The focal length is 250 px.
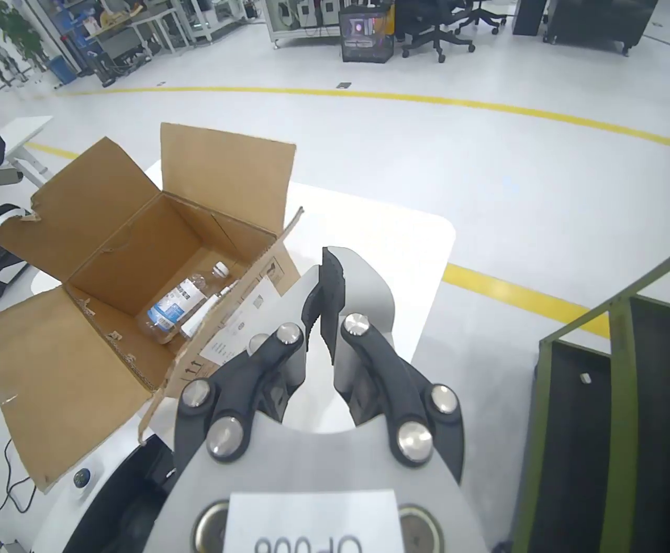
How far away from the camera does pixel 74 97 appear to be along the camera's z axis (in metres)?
3.608

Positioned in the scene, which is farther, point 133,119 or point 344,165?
point 133,119

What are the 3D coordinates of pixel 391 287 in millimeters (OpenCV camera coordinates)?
(122, 33, 454)

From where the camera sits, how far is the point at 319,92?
7.185 ft

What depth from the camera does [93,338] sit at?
0.323 metres

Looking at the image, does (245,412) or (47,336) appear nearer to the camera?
(245,412)

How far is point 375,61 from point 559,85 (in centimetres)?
158.8

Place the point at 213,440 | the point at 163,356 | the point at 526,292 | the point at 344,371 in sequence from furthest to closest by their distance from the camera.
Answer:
the point at 526,292 → the point at 163,356 → the point at 344,371 → the point at 213,440

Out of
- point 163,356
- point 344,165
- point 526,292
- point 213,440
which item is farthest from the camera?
point 344,165

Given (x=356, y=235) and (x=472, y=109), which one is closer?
(x=356, y=235)

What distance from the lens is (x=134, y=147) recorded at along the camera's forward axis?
2.233 metres

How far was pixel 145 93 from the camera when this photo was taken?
9.743 feet

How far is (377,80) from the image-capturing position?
2.138 m

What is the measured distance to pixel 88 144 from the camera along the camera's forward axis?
8.113 ft

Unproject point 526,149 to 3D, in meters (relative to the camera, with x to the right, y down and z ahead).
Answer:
(1.222, -0.721, 1.407)

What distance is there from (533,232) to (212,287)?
1.388 m

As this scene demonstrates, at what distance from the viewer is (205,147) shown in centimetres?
39.3

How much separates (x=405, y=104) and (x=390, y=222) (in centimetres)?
183.5

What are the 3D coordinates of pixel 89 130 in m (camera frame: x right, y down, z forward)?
(-2.633, -1.581, 2.686)

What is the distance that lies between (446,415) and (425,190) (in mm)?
1499

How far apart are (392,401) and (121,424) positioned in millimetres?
314

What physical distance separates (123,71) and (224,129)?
3.188 metres

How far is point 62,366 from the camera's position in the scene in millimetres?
286
